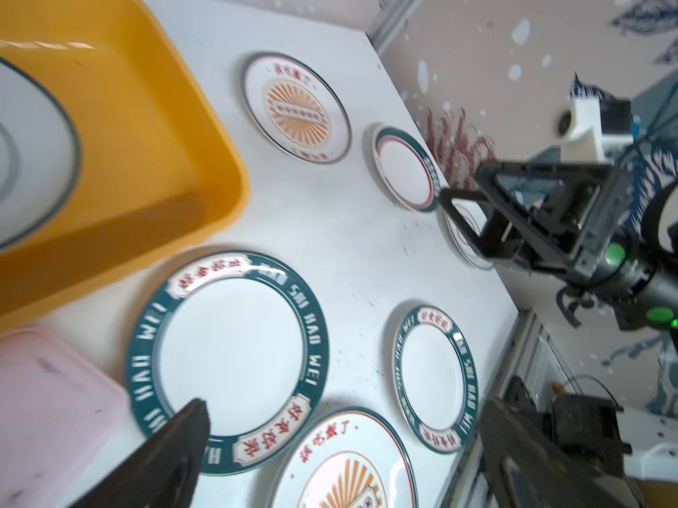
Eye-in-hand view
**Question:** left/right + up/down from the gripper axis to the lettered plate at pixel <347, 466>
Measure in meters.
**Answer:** 0.005 to the right / 0.234 down

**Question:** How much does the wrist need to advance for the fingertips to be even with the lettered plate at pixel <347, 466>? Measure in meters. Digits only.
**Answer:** 0.108

